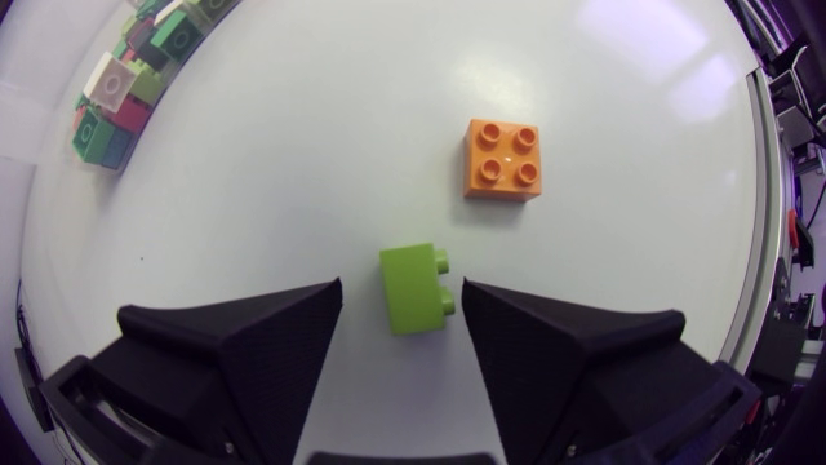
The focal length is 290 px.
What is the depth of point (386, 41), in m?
0.15
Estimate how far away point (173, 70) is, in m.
0.15
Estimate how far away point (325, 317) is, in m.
0.10
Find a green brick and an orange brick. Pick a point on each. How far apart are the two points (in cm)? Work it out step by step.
Green brick: at (420, 301), depth ≈ 10.0 cm
Orange brick: at (503, 163), depth ≈ 11.7 cm
Difference in the image plane ≈ 6.3 cm
Depth difference = 11.7 - 10.0 = 1.7 cm
Total distance = sqrt(difference in the image plane^2 + depth difference^2) = sqrt(6.3^2 + 1.7^2) = 6.5 cm
